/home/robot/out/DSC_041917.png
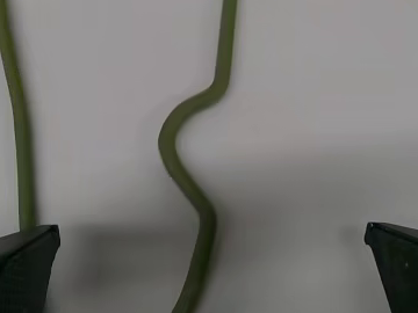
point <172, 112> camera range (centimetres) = 12.1
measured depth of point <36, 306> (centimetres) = 8.1
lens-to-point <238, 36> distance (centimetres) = 13.2
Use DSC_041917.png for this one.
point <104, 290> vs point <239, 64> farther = point <239, 64>
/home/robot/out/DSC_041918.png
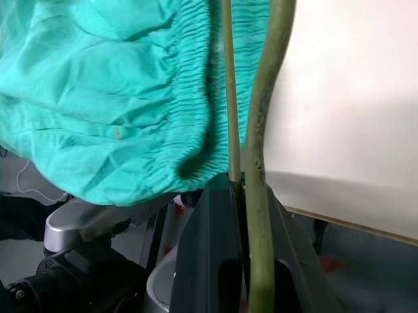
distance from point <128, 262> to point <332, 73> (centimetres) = 32.5
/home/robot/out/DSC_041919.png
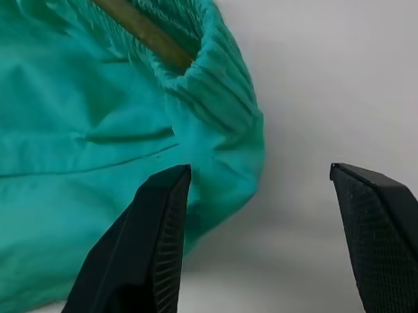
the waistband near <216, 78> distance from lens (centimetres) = 8.1
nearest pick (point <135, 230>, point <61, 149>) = point <135, 230>
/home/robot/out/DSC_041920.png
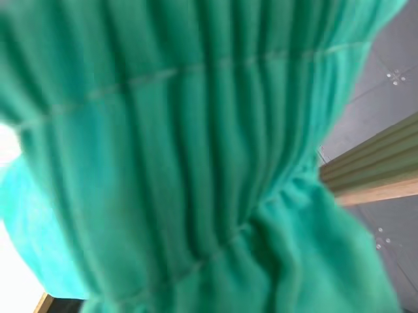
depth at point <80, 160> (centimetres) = 6.7
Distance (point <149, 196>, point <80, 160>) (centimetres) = 2.3
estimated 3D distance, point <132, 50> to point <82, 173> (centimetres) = 3.5
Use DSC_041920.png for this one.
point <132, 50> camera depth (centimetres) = 4.2
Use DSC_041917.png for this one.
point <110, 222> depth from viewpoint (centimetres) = 11.2
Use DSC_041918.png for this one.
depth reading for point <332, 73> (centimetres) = 11.1
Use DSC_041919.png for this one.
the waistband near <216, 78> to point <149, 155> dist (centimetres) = 7.1
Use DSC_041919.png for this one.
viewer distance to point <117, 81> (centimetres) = 16.4
